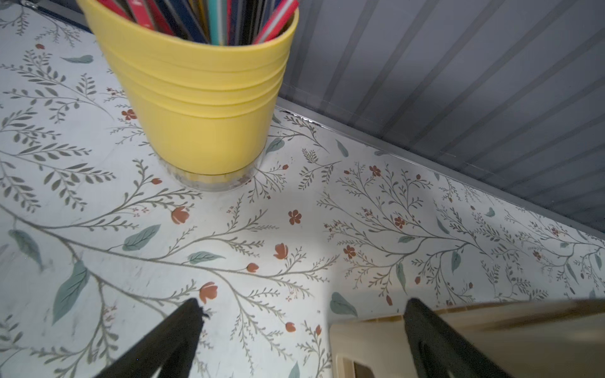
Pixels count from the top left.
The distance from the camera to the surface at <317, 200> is 26.2 centimetres.
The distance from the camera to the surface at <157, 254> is 18.8 centimetres.
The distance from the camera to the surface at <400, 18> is 22.4 centimetres.
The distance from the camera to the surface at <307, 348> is 19.2 centimetres.
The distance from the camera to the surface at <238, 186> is 23.3 centimetres.
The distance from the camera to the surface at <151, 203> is 20.4 centimetres.
